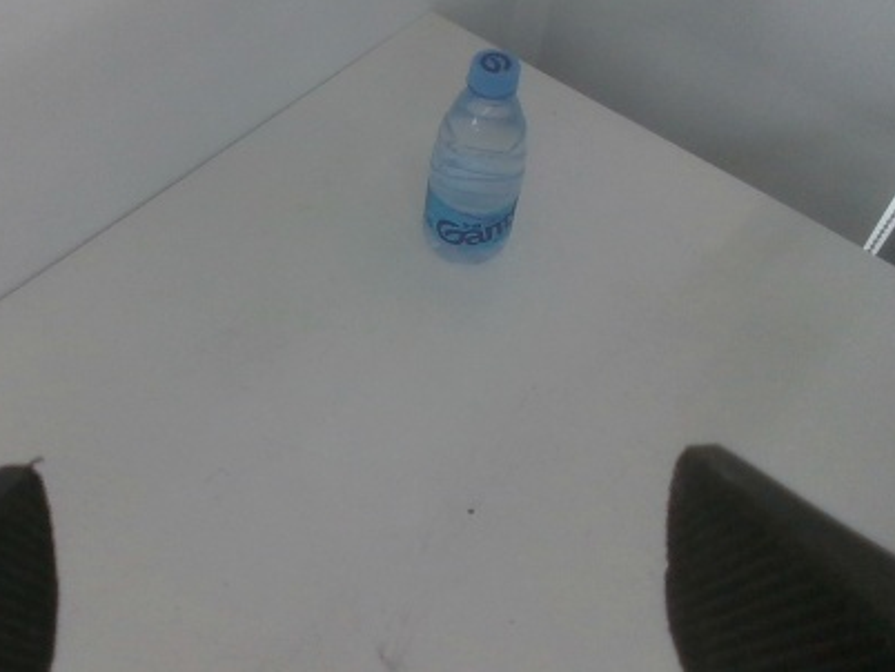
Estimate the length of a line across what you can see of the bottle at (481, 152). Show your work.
Physical span ≈ 6.2 cm
Edges: (435, 143), (527, 161)
Span in pixels = √((527 - 435)² + (161 - 143)²) = 94 px
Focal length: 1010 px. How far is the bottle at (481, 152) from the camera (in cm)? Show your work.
Distance = focal length × physical span / span in pixels = 1010 × 6.2 / 94 = 66.6 cm
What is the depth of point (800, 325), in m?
0.695
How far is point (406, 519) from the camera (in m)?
0.620
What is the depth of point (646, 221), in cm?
75.9
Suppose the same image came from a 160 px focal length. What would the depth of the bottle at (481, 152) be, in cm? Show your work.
Distance = focal length × physical span / span in pixels = 160 × 6.2 / 94 = 10.6 cm
